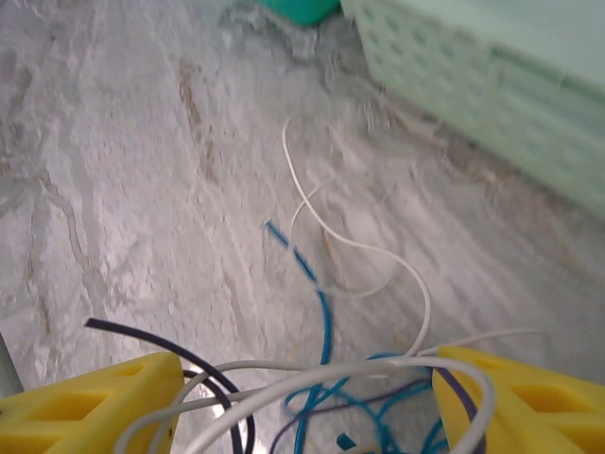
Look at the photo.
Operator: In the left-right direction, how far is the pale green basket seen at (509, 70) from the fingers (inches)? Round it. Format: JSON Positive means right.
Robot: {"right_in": 3}
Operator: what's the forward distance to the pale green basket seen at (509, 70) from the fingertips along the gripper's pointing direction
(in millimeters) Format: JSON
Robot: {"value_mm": 61}
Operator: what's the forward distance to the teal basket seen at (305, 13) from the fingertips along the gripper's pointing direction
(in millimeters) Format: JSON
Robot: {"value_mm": 205}
